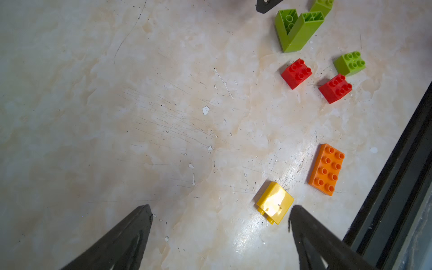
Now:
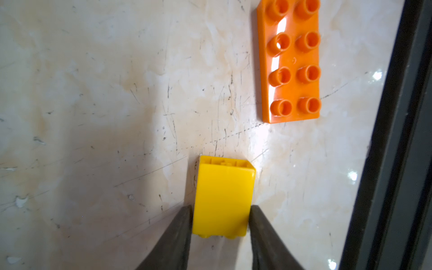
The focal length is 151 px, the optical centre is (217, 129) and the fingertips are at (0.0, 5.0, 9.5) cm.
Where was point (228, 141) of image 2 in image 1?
[291, 181]
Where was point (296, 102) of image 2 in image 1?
[325, 184]
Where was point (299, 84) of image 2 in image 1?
[328, 178]
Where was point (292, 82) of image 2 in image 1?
[326, 175]
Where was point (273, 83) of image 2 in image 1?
[319, 171]
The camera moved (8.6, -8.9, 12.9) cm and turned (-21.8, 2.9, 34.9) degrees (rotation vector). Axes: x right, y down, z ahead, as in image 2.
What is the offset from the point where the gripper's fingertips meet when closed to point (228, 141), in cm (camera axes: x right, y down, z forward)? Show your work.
Same point in image 1: (291, 181)
Lens distortion: small, but non-square pixels can throw off triangulation
Depth ≈ 9.5 cm
Right of the camera = (x − centre x) × depth / focal length = (228 − 217) × 9.5 / 151 = 0.7 cm
Down from the camera = (y − centre y) × depth / focal length = (141 − 129) × 9.5 / 151 = 0.8 cm
From the fingertips = (right, down, depth) − fingertips = (0.7, 0.8, 9.5) − (0.0, 5.0, 9.5) = (0.7, -4.2, 0.0) cm
Would the fingertips close on that exact spot? no
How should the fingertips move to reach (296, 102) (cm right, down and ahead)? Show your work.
Same point in image 1: (325, 184)
Lens distortion: small, but non-square pixels can throw off triangulation
Depth ≈ 8.6 cm
Right of the camera = (x − centre x) × depth / focal length = (296 − 217) × 8.6 / 151 = 4.5 cm
Down from the camera = (y − centre y) × depth / focal length = (102 − 129) × 8.6 / 151 = -1.5 cm
From the fingertips = (right, down, depth) − fingertips = (4.5, -1.5, 8.6) − (0.0, 5.0, 9.5) = (4.5, -6.5, -0.9) cm
Would the fingertips close on that exact spot? no
